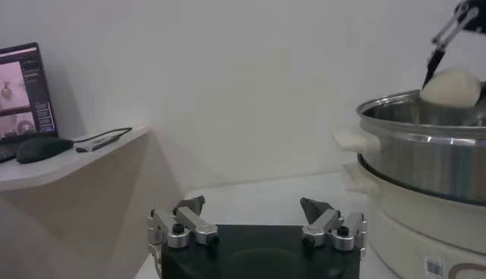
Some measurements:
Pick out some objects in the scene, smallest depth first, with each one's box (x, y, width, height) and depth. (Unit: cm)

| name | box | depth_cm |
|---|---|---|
| stainless steel steamer pot | [334, 90, 152, 115] | 26.2 |
| white electric cooker | [344, 162, 142, 117] | 27.6 |
| black computer mouse | [16, 137, 58, 27] | 48.1 |
| laptop | [0, 42, 58, 120] | 68.1 |

